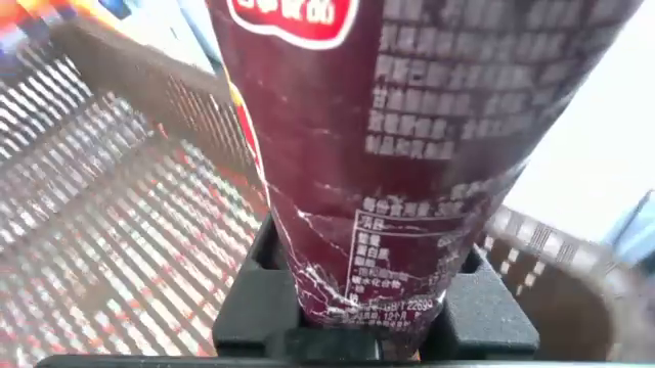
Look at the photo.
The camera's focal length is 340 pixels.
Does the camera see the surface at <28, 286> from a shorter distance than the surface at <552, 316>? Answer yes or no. no
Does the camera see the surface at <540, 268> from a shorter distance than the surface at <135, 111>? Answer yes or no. yes
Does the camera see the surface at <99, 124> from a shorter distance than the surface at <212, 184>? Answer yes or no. no
